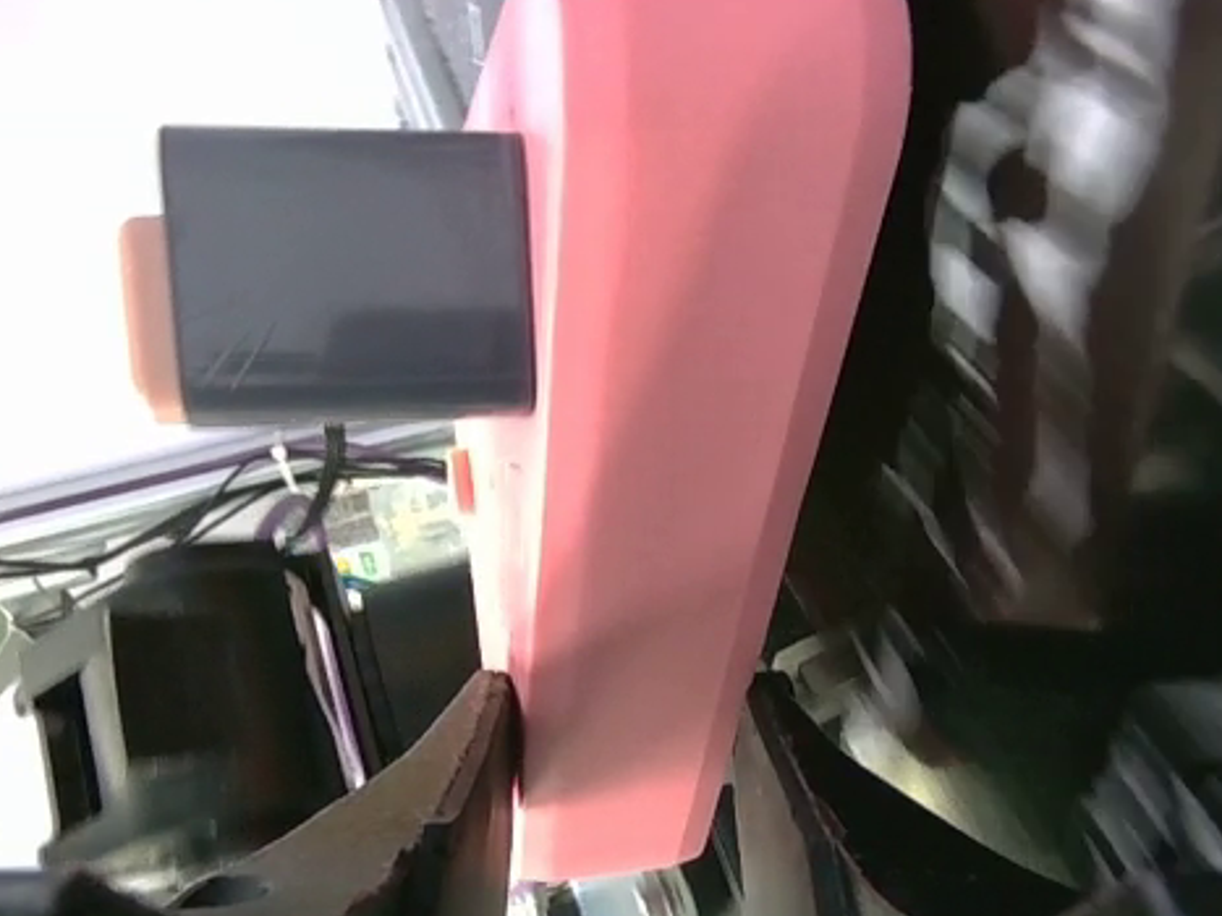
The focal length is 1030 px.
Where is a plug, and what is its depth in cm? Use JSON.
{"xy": [346, 273], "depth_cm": 10.0}
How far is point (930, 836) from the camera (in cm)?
8.6
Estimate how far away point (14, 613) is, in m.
0.660
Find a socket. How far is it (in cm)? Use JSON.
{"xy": [671, 365], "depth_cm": 9.8}
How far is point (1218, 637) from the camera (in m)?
0.075
